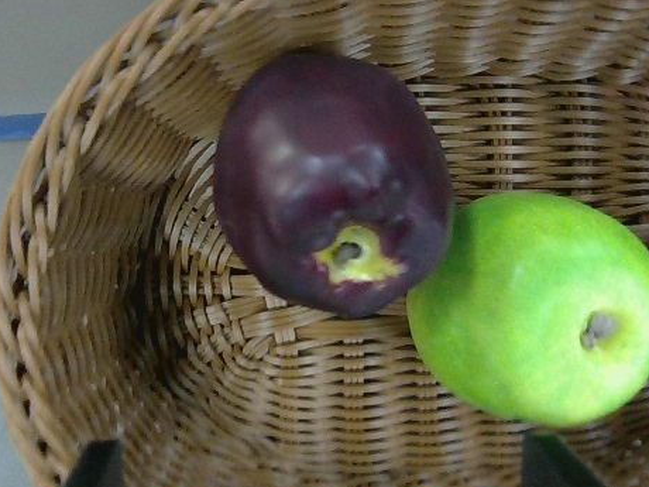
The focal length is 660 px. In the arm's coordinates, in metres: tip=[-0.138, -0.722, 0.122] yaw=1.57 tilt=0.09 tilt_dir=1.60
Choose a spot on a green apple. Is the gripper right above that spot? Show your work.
Green apple: at (538, 321)
Spot straight below the gripper: (276, 328)
Error right in the image ≈ 0.074 m
Error up in the image ≈ 0.019 m
Image right, in the arm's axes = (cos(yaw), sin(yaw)) = (cos(1.57), sin(1.57)) = (0.001, 1.000)
Image up, in the arm's axes = (-sin(yaw), cos(yaw)) = (-1.000, 0.001)
Move = error right × image right + error up × image up = 0.074 × (0.001, 1.000) + 0.019 × (-1.000, 0.001) = (-0.019, 0.074) m
Target = tip + move = (-0.138, -0.722) + (-0.019, 0.074) = (-0.157, -0.648) m
Length of the move = √((-0.019)² + 0.074²) = 0.076 m
Lined up (within 0.02 m)? 0.076 ≥ 0.02, so no
